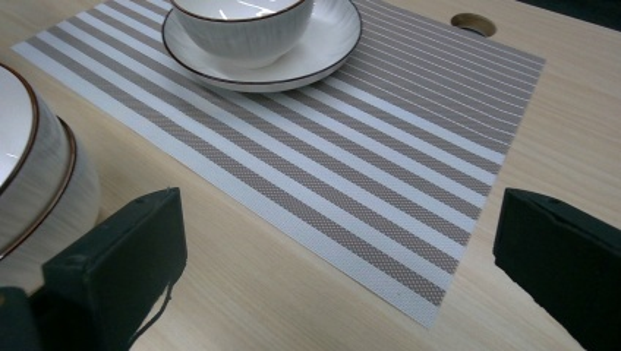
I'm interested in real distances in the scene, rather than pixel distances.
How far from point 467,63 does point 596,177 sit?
5.81 inches

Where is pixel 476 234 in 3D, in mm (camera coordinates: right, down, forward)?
(112, 40, 212)

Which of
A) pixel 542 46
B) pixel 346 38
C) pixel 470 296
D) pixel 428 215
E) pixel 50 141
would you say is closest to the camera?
pixel 50 141

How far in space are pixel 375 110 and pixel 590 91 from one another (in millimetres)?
207

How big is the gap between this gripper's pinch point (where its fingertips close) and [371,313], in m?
0.11

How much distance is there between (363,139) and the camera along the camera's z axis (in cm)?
25.6

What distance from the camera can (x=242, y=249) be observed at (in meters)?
0.20

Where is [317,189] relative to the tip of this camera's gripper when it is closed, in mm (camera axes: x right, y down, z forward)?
(-4, 4, 117)

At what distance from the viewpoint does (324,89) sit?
288mm

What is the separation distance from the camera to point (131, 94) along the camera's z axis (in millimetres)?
281

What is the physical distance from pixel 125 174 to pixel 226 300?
0.407 ft

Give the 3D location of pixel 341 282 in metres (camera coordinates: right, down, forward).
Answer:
(0.019, 0.066, 0.193)

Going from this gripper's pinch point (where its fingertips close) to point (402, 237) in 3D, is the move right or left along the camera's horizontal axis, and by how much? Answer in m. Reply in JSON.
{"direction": "right", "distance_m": 0.052}

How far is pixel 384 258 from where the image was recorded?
20.2cm

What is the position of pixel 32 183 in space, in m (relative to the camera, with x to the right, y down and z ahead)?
(-0.119, 0.004, 0.135)

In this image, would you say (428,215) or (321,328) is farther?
(428,215)

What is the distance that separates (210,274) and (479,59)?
31.6cm

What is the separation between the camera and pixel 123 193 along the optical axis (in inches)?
8.87

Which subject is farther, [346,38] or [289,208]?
[346,38]

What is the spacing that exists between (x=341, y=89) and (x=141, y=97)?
0.18 metres

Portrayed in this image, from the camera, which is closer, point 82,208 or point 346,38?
point 82,208

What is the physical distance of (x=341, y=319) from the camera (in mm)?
182

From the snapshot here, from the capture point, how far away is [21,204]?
0.13 m

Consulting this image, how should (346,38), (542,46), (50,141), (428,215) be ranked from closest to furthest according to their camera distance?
1. (50,141)
2. (428,215)
3. (346,38)
4. (542,46)

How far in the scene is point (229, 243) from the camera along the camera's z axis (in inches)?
8.11

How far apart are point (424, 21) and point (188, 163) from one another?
297mm

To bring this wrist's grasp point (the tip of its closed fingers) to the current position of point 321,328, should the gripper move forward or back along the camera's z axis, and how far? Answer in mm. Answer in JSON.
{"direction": "forward", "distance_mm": 67}
